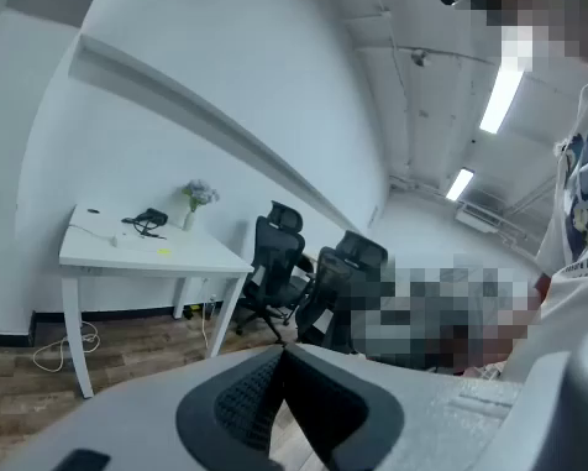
In this image, the depth of the table at (205, 265) is roughly 2.4 ft.
The distance between the lens and point (393, 375) is 0.2 ft.
From the viewpoint of this photo, point (258, 317) is 5.7 ft away.
Comparing point (297, 256) and point (439, 194), the smaller distance from the camera belongs to point (297, 256).
Looking through the camera, point (339, 219) is about 10.8 ft away.
The actual distance between point (339, 219) and the table at (205, 265) is close to 9.3 ft.
